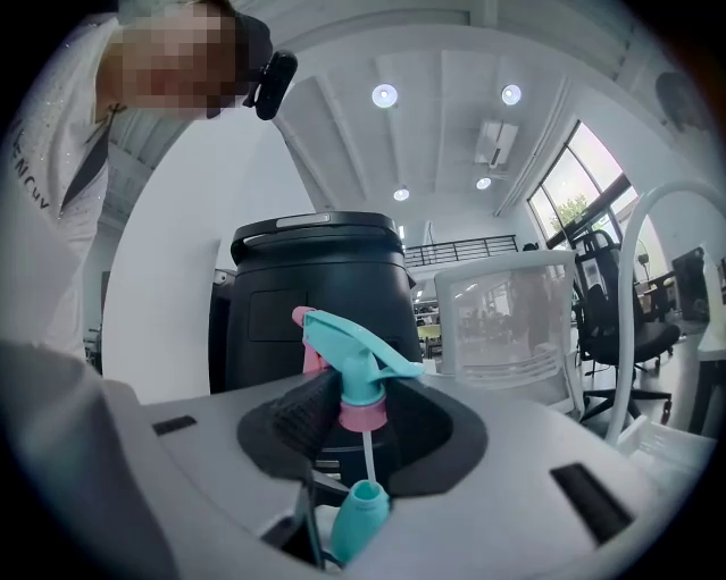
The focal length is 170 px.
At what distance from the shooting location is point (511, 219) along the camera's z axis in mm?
4608

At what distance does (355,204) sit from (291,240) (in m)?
6.386

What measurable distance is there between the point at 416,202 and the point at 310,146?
3941 millimetres

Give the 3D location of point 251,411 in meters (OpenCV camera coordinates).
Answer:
(-0.041, 0.045, 0.049)

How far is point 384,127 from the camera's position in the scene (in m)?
3.250

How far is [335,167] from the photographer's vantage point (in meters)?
4.513

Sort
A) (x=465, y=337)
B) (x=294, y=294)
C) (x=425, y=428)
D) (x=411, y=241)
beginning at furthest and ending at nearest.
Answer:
1. (x=411, y=241)
2. (x=465, y=337)
3. (x=294, y=294)
4. (x=425, y=428)

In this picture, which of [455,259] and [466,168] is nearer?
[466,168]

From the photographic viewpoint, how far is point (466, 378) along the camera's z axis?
43.7 cm

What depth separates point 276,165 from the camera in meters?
2.018

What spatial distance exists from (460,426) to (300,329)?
1.181 ft

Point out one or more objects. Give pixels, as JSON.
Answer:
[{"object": "thin white dip tube", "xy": [369, 455]}]

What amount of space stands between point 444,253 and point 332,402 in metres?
6.351

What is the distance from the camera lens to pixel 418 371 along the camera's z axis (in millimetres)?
84

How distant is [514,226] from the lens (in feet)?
15.076

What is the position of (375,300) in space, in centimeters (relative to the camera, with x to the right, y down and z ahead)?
(2.9, 2.4, 39.4)

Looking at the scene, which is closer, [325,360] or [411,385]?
[411,385]

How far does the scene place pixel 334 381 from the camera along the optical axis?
0.305 feet
